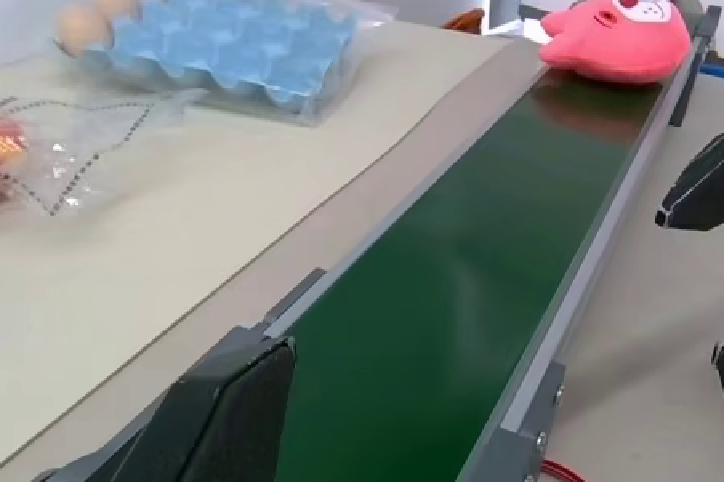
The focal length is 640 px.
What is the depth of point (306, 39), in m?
0.52
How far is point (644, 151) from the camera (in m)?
0.37
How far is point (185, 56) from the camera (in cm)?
49.3
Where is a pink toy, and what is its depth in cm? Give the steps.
Pixel: (627, 37)
Opposite edges: (551, 36), (689, 36)
Size in the image = 689 - 551 = 138 px
Physical size ~ 9.1 cm
Distance = focal length * physical size / size in the image = 640 * 9.1 / 138 = 42.2 cm
